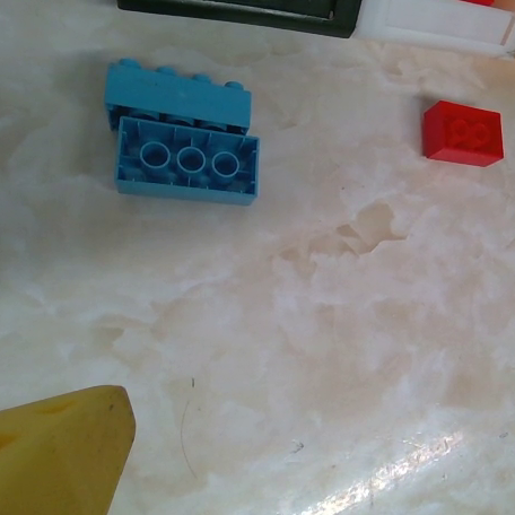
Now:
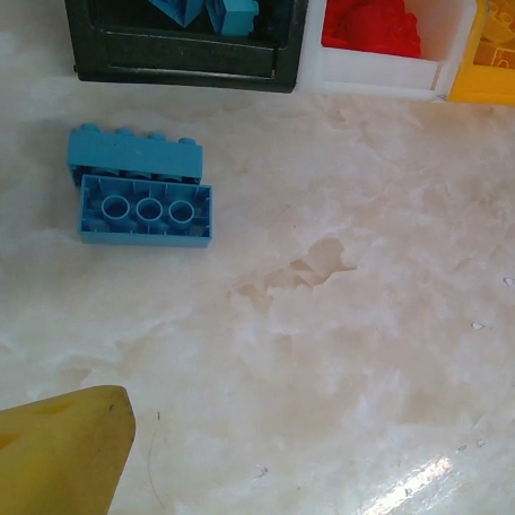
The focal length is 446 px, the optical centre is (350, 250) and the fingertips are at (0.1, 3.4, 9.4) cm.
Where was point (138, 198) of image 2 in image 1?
[179, 147]
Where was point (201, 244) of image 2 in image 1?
[244, 201]
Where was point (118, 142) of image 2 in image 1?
[159, 82]
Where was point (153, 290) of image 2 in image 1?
[191, 249]
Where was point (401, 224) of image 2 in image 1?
[455, 193]
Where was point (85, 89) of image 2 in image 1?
[124, 20]
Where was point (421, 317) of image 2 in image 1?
[470, 295]
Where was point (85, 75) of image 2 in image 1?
[125, 2]
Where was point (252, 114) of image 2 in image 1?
[303, 61]
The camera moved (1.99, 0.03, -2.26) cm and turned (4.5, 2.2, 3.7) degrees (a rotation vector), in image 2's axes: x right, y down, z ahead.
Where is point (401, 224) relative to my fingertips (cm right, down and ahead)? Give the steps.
Match in image 1: (455, 193)
Lens distortion: small
With the camera's turn undone = (455, 193) rotated by (-4.5, -2.2, -3.7) degrees = (434, 223)
Parallax in x = 434 - 401 = 33 px
Pixels from centre = 434 - 350 = 84 px
Depth = (focal length * move right - pixels from centre * move ahead) / parallax = (446 * 1.99 - 84 * (-2.26)) / 33 = (887.54 - (-189.84)) / 33 = 1077.38 / 33 = 32.6 cm
Right of the camera = (x - centre x) * depth / focal length = (401 - 350) * 32.6 / 446 = 3.7 cm
Down from the camera = (y - centre y) * depth / focal length = (224 - 250) * 32.6 / 446 = -1.9 cm
From the fingertips = (right, down, depth) - fingertips = (3.7, -1.9, 32.6) - (0.1, 3.4, 9.4) = (3.6, -5.3, 23.2) cm
Between the fingers? no
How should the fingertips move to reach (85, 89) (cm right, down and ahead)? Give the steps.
Match in image 1: (124, 20)
Lens distortion: small
With the camera's turn undone = (124, 20) rotated by (-4.5, -2.2, -3.7) degrees = (97, 74)
Parallax in y = 74 - 89 = -15 px
Pixels from centre = 74 - 250 = -176 px
Depth = (focal length * move down - pixels from centre * move ahead) / parallax = (446 * 0.03 - (-176) * (-2.26)) / (-15) = (13.38 - 397.76) / (-15) = -384.38 / (-15) = 25.6 cm
Right of the camera ≈ -15.4 cm
Down from the camera ≈ -9.4 cm
From the fingertips = (right, down, depth) - fingertips = (-15.4, -9.4, 25.6) - (0.1, 3.4, 9.4) = (-15.5, -12.8, 16.2) cm
Between the fingers? no
